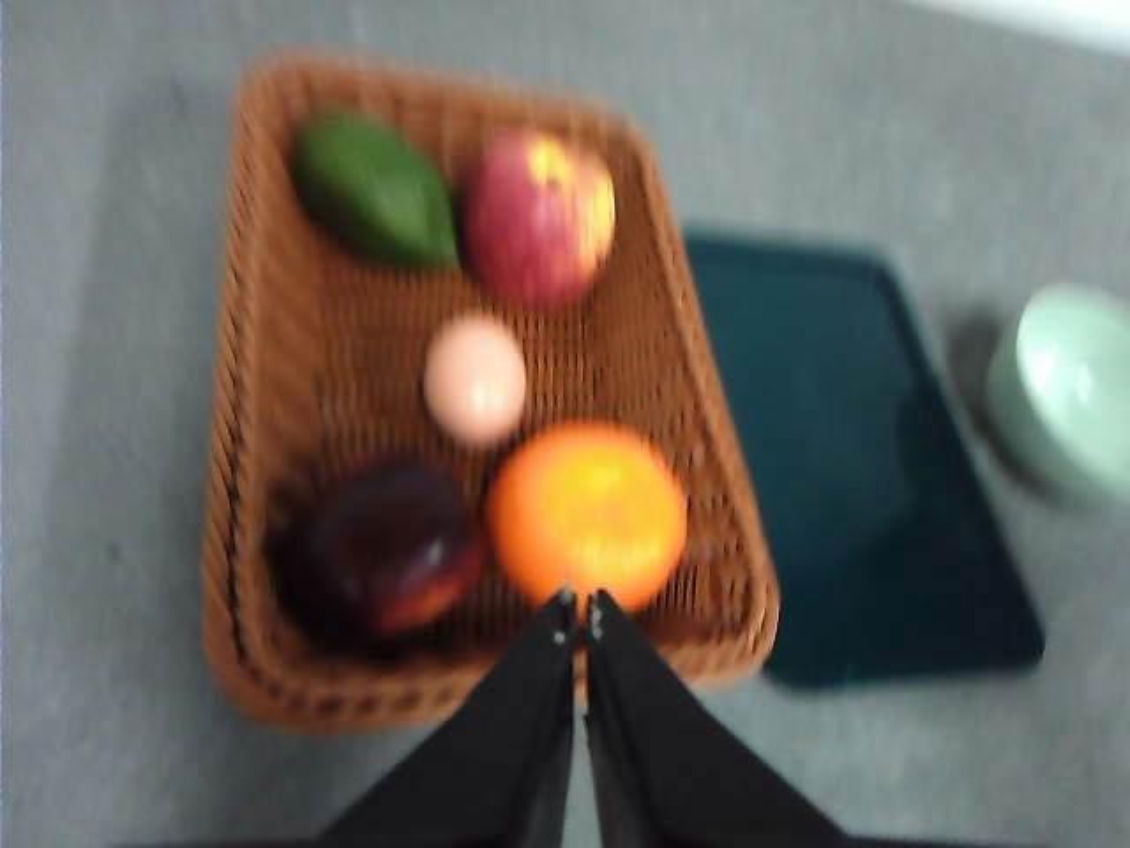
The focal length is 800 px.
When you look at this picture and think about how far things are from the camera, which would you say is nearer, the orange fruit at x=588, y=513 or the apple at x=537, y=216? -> The orange fruit, by the look of it.
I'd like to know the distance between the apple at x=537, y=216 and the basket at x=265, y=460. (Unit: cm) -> approx 15.0 centimetres
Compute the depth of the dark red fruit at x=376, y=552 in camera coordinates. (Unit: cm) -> I'd estimate 25.8 centimetres.
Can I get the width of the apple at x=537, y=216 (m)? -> Somewhere near 0.068 metres.
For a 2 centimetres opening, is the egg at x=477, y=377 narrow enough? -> nope
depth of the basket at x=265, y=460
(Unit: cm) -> 27.9 centimetres or so.
